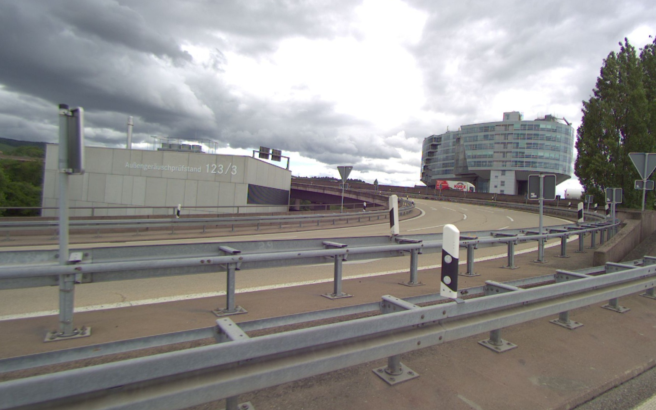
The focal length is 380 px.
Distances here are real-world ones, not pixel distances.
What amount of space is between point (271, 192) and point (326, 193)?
14587 mm

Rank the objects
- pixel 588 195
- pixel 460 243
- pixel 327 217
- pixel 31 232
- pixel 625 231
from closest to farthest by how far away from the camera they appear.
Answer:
pixel 460 243 < pixel 625 231 < pixel 31 232 < pixel 327 217 < pixel 588 195

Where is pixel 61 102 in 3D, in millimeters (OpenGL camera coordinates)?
(-2139, 796, -3093)

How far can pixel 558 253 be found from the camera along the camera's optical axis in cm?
847

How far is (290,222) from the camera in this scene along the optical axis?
20287 millimetres

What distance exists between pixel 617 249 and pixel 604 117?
95.4 ft

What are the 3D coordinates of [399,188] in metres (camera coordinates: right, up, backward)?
(14.22, 3.12, -75.44)

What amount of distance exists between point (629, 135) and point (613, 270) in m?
33.6

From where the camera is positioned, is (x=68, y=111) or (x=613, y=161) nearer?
(x=68, y=111)

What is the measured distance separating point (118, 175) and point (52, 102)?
211 ft

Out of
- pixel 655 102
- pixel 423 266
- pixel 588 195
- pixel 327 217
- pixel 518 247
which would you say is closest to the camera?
pixel 423 266

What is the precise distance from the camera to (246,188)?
5652 cm

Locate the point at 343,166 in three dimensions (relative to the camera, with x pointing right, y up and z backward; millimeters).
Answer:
(1015, 2345, -24018)

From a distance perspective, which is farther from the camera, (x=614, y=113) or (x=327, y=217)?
(x=614, y=113)

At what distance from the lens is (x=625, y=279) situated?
4.55 metres

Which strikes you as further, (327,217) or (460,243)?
(327,217)

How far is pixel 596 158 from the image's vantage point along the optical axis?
30.3m

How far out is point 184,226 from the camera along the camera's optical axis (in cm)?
1721

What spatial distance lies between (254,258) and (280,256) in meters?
0.33

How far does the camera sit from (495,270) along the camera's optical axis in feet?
20.1

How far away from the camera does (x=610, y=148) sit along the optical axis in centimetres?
2983

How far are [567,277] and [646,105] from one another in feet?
118

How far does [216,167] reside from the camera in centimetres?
5678
